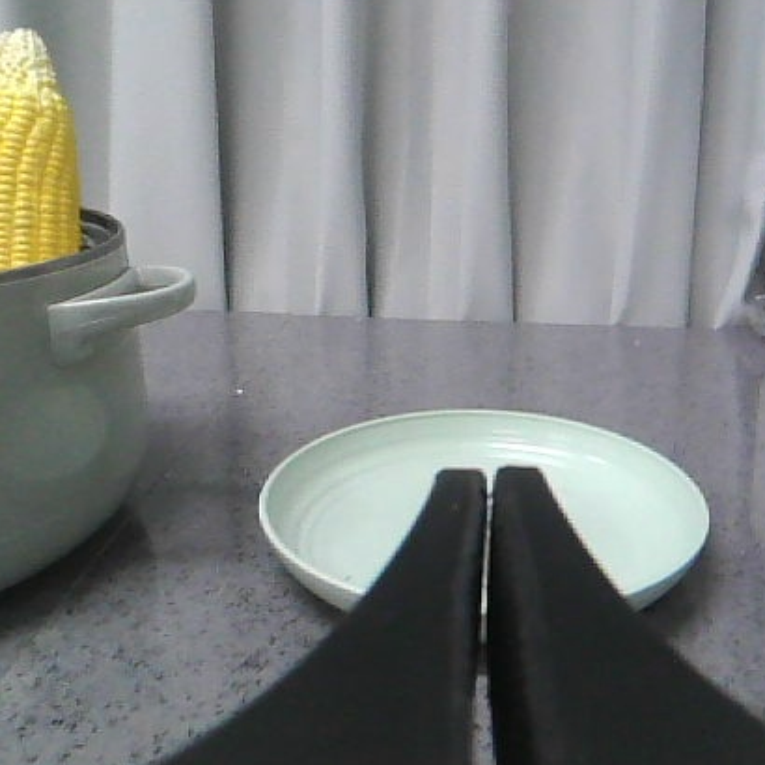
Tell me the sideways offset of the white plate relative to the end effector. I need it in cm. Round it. left 7 centimetres
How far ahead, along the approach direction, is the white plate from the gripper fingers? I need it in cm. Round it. around 27 centimetres
